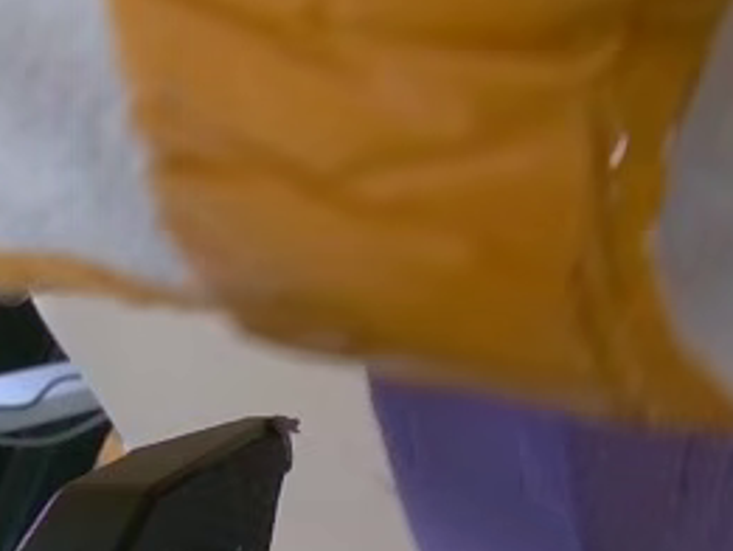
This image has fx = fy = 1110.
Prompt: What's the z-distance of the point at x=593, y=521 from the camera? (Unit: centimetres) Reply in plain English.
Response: Its depth is about 9.2cm.

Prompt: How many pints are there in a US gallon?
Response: 8 pints

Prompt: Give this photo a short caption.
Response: Blurry orange material up close

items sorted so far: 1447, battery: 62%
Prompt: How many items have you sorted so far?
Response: 1447 items

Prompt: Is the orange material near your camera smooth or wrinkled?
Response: It looks wrinkled, with several creases across it.

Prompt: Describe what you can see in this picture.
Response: A blurry, creased orange material with grey areas on either side fills the top of the view, with a purple surface, a pale surface and a dark angular object below it.

